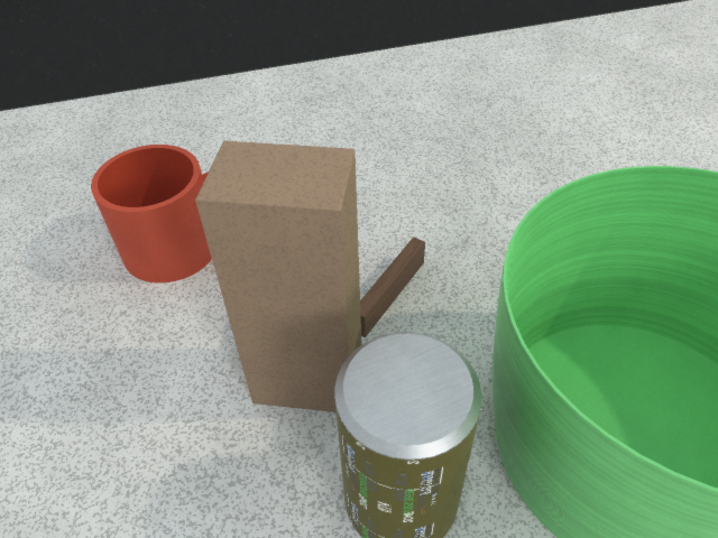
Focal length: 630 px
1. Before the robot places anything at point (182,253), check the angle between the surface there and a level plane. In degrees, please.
about 89°
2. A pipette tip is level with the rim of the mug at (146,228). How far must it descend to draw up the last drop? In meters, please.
about 0.067 m
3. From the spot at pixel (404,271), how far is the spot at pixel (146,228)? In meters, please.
about 0.189 m
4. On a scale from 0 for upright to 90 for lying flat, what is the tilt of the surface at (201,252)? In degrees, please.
about 1°
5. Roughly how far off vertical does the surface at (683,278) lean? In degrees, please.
about 7°
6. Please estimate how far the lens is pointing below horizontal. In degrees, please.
about 47°
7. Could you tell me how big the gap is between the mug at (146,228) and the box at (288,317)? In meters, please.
about 0.098 m
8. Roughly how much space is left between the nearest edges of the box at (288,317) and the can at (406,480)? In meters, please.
about 0.030 m
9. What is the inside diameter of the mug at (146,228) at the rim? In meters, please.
about 0.069 m
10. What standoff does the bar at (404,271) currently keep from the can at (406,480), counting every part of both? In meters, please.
about 0.087 m
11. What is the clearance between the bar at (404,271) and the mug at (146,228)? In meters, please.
about 0.124 m
